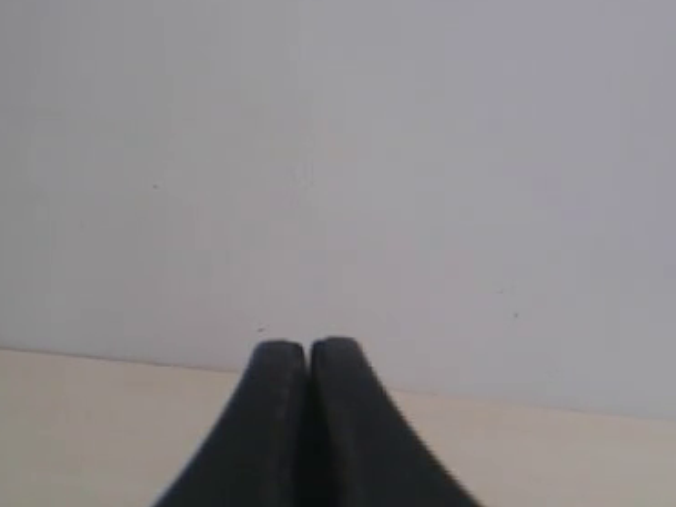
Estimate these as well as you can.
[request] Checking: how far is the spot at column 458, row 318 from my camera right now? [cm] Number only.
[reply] 76
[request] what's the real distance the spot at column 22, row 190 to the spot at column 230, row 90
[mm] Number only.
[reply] 206
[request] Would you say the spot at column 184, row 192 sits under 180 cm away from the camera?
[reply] yes
